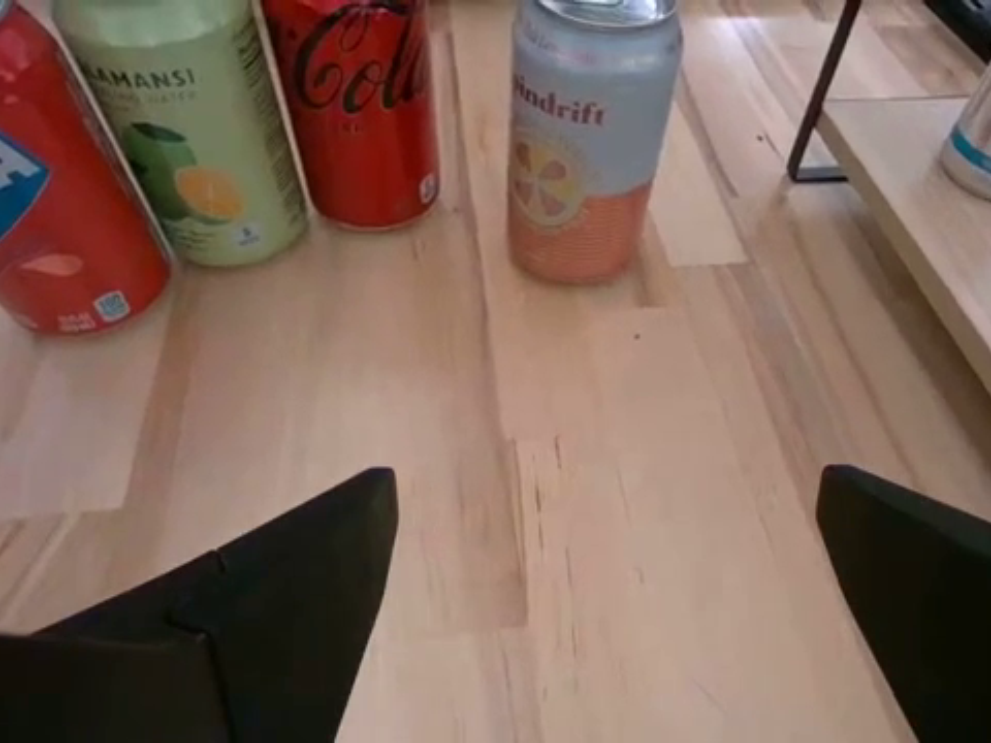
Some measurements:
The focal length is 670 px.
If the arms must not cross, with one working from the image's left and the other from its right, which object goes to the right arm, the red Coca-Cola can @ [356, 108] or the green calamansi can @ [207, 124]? the red Coca-Cola can
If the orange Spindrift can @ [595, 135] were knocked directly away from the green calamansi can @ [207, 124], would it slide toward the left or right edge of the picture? right
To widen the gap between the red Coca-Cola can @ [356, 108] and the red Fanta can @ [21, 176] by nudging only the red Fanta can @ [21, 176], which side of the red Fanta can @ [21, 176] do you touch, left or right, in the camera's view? right
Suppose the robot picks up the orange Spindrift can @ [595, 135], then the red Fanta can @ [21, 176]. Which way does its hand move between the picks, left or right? left
